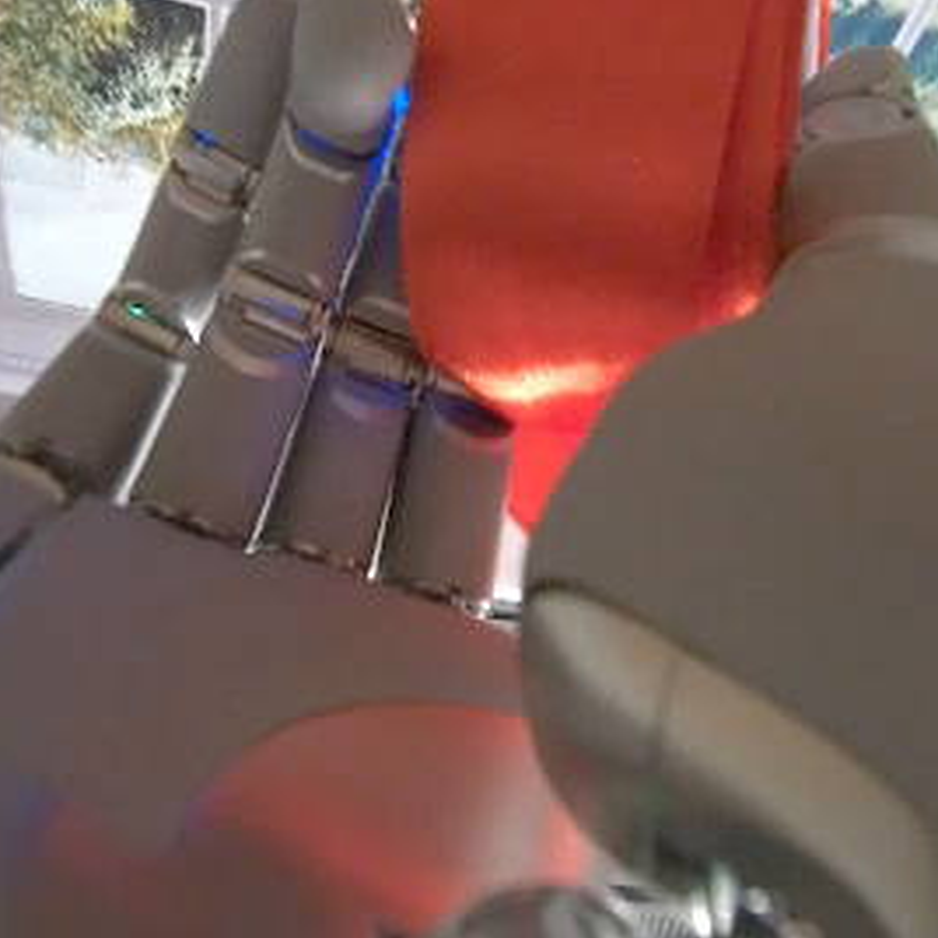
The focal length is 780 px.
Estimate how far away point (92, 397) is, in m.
0.10
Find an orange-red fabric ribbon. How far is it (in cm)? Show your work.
Location: (624, 19)
Edges: (413, 98), (789, 144)
Apparent size = sqrt((789 - 413)^2 + (144 - 98)^2) = 379 px
Actual size: about 4.3 cm
Distance = focal length * actual size / apparent size = 780 * 4.3 / 379 = 8.8 cm
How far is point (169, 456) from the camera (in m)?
0.10
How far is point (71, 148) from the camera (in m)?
0.43
